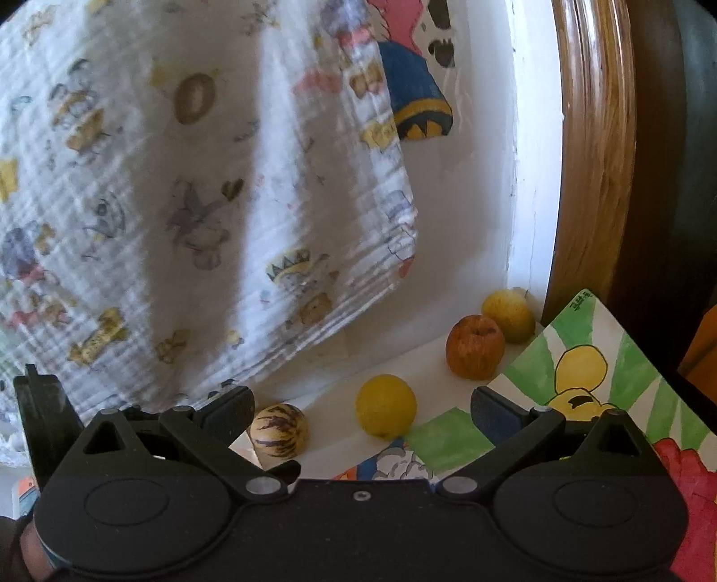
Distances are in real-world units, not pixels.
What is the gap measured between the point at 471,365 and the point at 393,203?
6.96 inches

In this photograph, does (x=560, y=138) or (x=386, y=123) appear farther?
(x=560, y=138)

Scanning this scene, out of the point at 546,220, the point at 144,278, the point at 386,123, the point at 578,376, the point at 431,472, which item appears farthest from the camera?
the point at 546,220

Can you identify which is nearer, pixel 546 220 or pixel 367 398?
pixel 367 398

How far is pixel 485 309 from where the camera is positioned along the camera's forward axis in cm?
37.4

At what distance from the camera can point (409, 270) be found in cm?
33.8

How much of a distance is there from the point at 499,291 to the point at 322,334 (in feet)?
0.712

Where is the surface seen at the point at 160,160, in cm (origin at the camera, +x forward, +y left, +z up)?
(17.3, 13.1, 9.7)

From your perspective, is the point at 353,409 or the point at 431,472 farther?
the point at 353,409

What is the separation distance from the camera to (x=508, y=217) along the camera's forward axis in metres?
0.361

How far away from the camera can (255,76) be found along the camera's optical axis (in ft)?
0.590

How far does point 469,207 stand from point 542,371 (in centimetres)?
19.0

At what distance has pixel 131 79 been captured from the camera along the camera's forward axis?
130 mm

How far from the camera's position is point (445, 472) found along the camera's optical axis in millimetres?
254

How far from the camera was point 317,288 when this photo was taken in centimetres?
26.9

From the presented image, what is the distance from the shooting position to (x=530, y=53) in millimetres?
232

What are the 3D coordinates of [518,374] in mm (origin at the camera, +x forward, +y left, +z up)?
(322, -165, -69)

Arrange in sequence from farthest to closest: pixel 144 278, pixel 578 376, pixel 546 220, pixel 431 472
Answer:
pixel 546 220, pixel 578 376, pixel 431 472, pixel 144 278

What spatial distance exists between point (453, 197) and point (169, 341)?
0.295 m

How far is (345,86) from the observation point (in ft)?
0.654

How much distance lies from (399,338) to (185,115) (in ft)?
1.000

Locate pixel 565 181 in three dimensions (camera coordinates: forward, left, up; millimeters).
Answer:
(268, -200, 126)

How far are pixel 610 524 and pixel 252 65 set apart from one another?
10.73 inches
